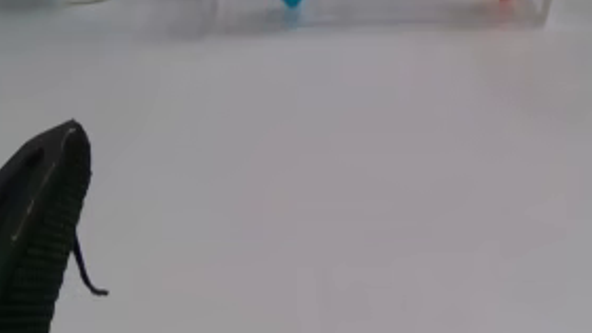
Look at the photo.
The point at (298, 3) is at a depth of 465 millimetres.
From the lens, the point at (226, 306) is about 288 millimetres away.
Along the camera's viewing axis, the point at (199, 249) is 313 millimetres out.
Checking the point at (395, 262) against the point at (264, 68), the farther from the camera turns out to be the point at (264, 68).
